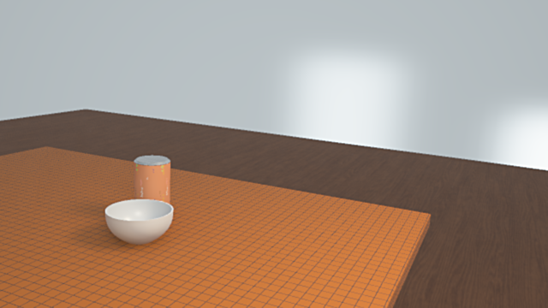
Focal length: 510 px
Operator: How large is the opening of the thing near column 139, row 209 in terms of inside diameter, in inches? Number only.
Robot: 4.3
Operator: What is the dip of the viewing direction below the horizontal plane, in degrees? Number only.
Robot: 13
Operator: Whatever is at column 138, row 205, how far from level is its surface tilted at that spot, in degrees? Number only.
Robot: 83
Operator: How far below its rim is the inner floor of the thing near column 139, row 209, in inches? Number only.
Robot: 2.0
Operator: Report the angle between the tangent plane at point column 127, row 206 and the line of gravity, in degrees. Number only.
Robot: 6
